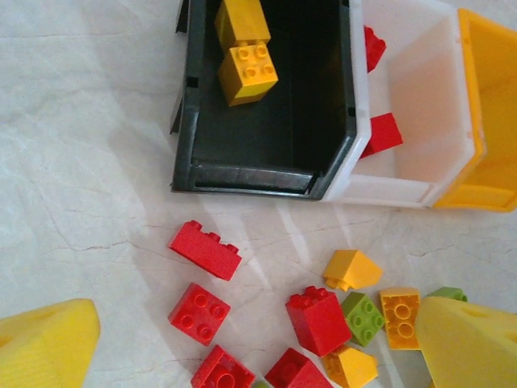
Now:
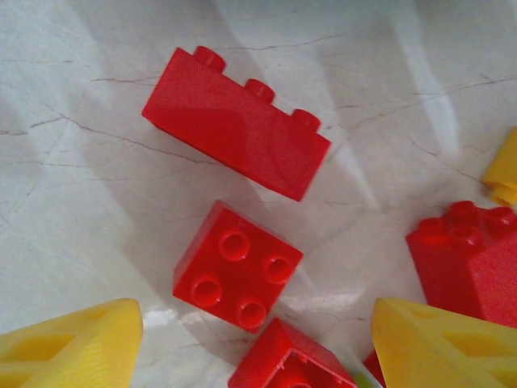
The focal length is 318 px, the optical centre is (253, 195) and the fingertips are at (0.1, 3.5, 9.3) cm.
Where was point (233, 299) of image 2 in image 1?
[198, 326]
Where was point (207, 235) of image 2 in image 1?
[188, 296]
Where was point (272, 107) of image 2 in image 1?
[219, 243]
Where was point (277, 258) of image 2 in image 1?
[219, 307]
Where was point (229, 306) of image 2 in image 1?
[196, 329]
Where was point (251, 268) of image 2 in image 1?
[208, 311]
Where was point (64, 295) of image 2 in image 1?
[111, 328]
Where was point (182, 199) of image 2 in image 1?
[175, 280]
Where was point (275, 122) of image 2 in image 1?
[219, 249]
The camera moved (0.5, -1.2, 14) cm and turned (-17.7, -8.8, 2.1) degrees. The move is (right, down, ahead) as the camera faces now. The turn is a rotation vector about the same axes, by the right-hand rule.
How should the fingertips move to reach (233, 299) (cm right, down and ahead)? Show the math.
Match in image 1: (198, 326)
Lens distortion: small
With the camera's turn undone = (198, 326) rotated by (17.7, 8.8, -2.1) degrees = (253, 221)
Parallax in y = 221 - 299 = -78 px
Pixels from centre = 221 - 195 = 26 px
Depth = (focal length × move down - pixels from centre × move ahead) / parallax = (318 × (-1.2) - 26 × 14) / (-78) = (-381.6 - 364) / (-78) = -745.6 / (-78) = 9.6 cm
Right of the camera = (x - centre x) × depth / focal length = (233 - 253) × 9.6 / 318 = -0.6 cm
Down from the camera = (y - centre y) × depth / focal length = (299 - 195) × 9.6 / 318 = 3.1 cm
From the fingertips = (right, down, depth) - fingertips = (-0.6, 3.1, 9.6) - (0.1, 3.5, 9.3) = (-0.7, -0.4, 0.3) cm
Between the fingers? yes
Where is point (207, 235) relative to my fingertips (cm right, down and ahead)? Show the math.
Match in image 1: (188, 296)
Lens distortion: small
With the camera's turn undone = (188, 296) rotated by (17.7, 8.8, -2.1) degrees = (242, 195)
Parallax in y = 195 - 235 = -40 px
Pixels from centre = 195 - 195 = 0 px
Depth = (focal length × move down - pixels from centre × move ahead) / parallax = (318 × (-1.2) - 0 × 14) / (-40) = (-381.6 - 0) / (-40) = -381.6 / (-40) = 9.5 cm
Right of the camera = (x - centre x) × depth / focal length = (207 - 253) × 9.5 / 318 = -1.4 cm
Down from the camera = (y - centre y) × depth / focal length = (235 - 195) × 9.5 / 318 = 1.2 cm
From the fingertips = (right, down, depth) - fingertips = (-1.4, 1.2, 9.5) - (0.1, 3.5, 9.3) = (-1.5, -2.3, 0.2) cm
Between the fingers? no
